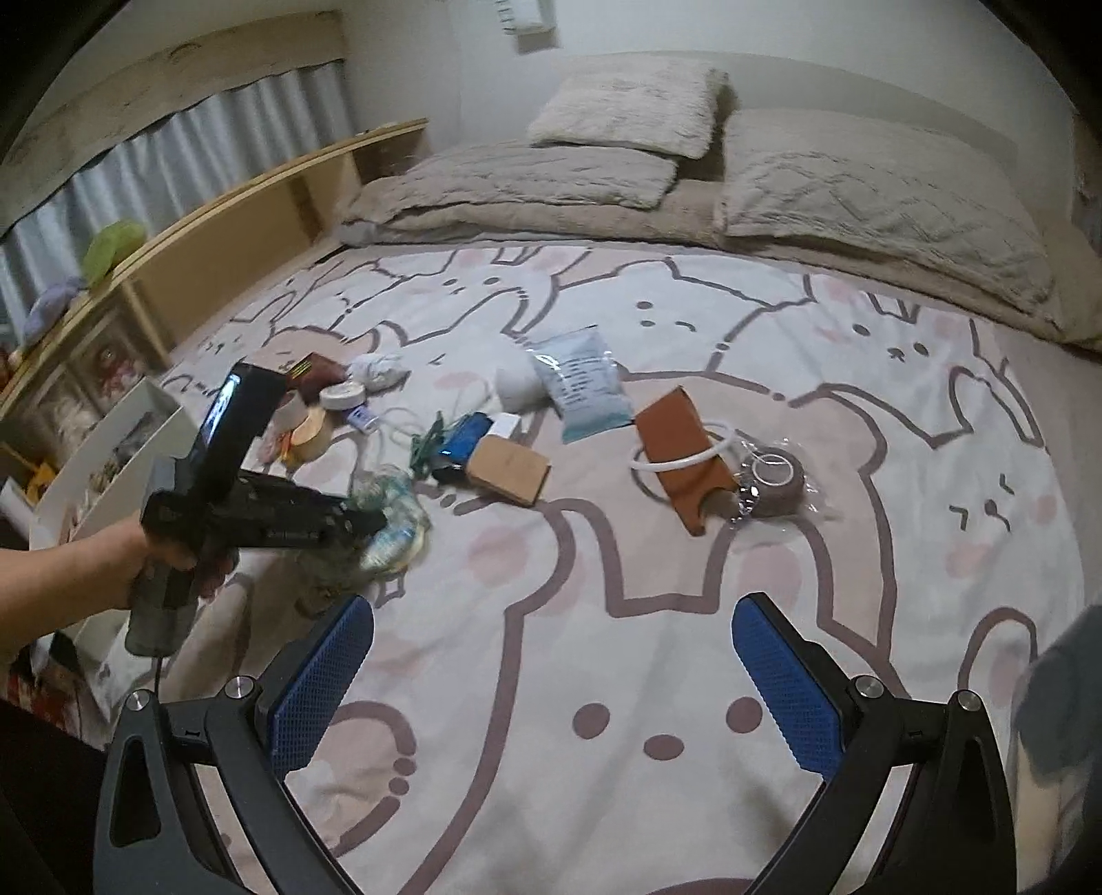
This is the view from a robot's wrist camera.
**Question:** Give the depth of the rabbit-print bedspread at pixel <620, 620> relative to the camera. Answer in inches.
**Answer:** 9.3 inches.

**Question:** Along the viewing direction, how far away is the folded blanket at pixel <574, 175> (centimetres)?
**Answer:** 66.3 centimetres.

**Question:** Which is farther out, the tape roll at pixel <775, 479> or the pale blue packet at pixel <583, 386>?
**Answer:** The pale blue packet.

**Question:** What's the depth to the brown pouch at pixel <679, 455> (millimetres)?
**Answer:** 287 millimetres.

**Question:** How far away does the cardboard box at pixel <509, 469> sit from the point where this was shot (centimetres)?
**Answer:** 31.5 centimetres.

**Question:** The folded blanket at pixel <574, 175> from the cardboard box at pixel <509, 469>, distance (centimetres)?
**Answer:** 66.6 centimetres.

